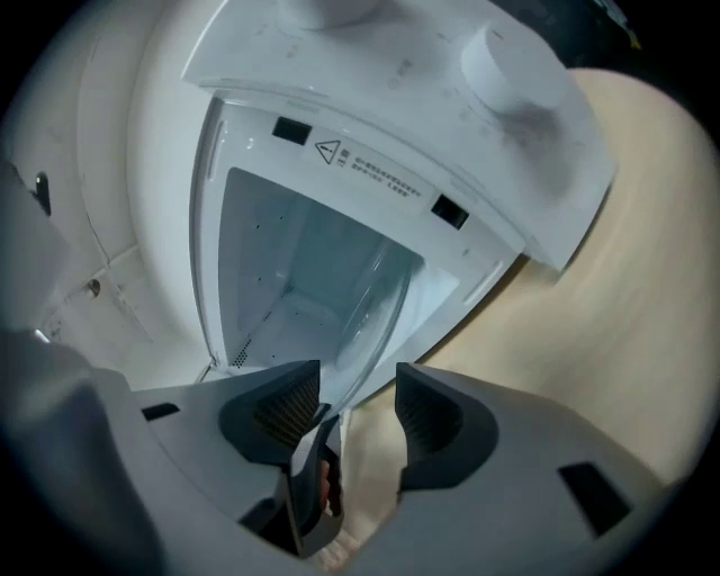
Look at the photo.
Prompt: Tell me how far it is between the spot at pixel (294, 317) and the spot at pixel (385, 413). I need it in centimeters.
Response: 29.1

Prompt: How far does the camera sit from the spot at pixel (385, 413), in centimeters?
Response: 17.9

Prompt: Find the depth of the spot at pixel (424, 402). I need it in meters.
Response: 0.065

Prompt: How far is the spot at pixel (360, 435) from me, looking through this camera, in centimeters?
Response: 19.5

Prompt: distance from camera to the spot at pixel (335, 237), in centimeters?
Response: 35.4

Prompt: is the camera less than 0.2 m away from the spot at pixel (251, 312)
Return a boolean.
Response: false

